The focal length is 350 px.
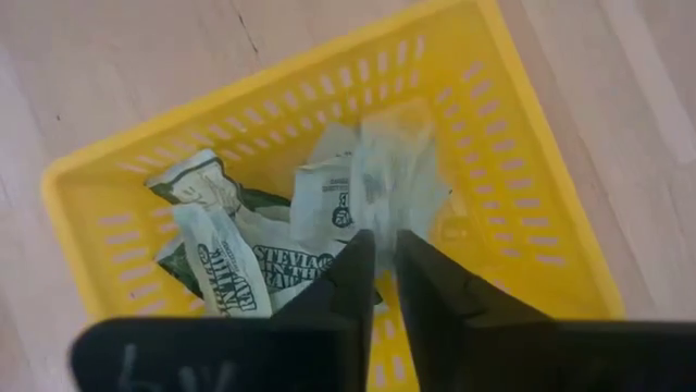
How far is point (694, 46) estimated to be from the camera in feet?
0.51

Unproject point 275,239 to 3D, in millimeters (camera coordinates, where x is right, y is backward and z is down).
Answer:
(-27, -133, 17)

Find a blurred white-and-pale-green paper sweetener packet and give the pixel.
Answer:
(394, 175)

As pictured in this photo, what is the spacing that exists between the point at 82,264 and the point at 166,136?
0.157 ft

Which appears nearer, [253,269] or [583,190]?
[253,269]

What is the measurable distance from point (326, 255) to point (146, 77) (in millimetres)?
125

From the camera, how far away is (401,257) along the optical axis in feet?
0.32

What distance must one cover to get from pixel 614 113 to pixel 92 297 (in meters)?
0.22

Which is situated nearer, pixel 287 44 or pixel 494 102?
pixel 494 102

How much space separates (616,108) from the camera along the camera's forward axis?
15.6cm

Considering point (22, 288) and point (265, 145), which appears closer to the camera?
point (265, 145)

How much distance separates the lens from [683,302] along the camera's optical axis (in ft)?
0.50

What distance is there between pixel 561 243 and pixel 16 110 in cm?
24.6

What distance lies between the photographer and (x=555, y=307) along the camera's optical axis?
116mm

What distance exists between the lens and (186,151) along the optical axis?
12.8 centimetres

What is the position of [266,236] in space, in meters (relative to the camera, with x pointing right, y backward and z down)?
(-0.030, -0.133, 0.016)

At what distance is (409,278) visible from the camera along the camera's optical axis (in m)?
0.09

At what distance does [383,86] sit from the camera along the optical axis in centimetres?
13.8
